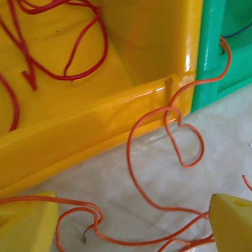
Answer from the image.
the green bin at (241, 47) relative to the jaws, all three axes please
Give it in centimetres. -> 6.3 centimetres right, 6.1 centimetres up and 6.1 centimetres forward
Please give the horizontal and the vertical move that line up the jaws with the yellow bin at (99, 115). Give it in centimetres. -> 1.5 centimetres left and 3.7 centimetres up
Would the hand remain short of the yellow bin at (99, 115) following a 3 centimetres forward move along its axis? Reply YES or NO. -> NO
